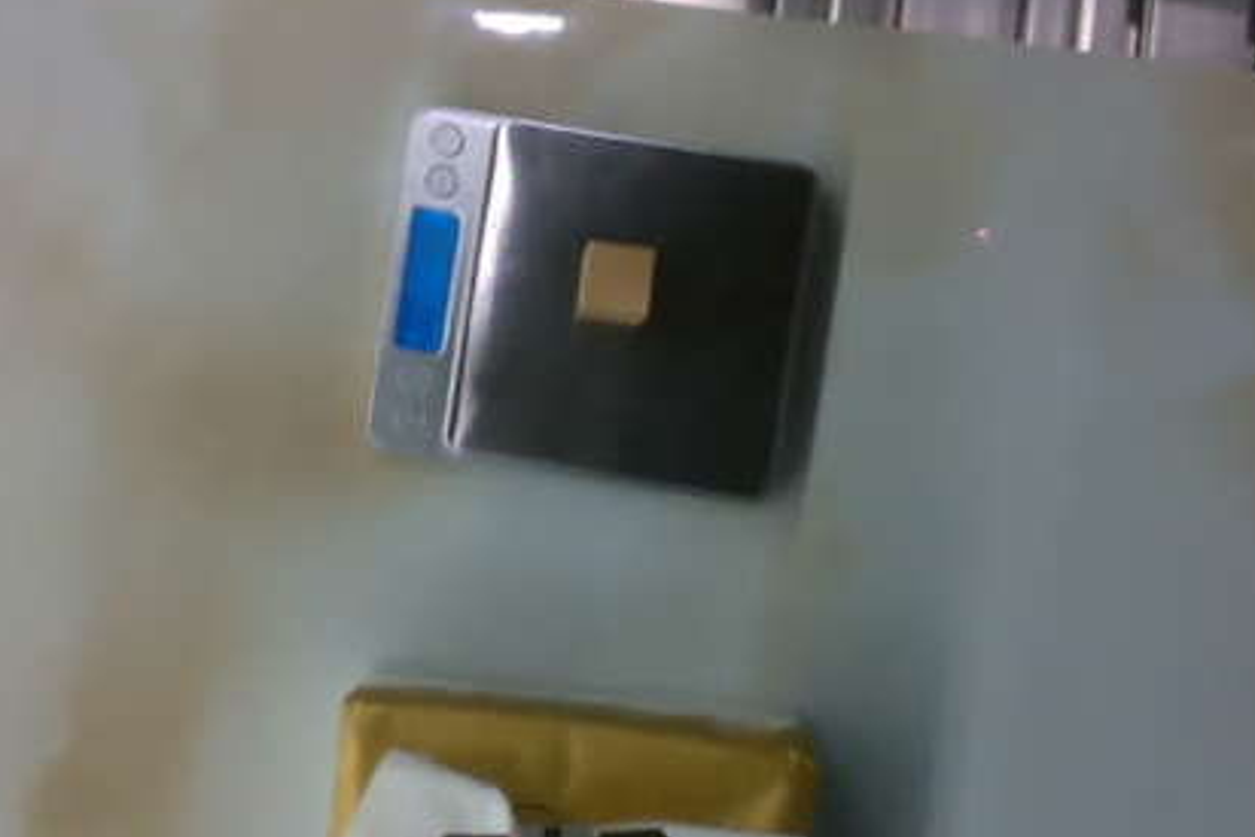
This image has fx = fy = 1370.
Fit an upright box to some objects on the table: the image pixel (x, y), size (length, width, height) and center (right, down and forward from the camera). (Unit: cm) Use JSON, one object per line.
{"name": "silver digital scale", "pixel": [558, 296], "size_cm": [12.3, 10.0, 2.9], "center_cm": [-1.0, -3.4, 41.0]}

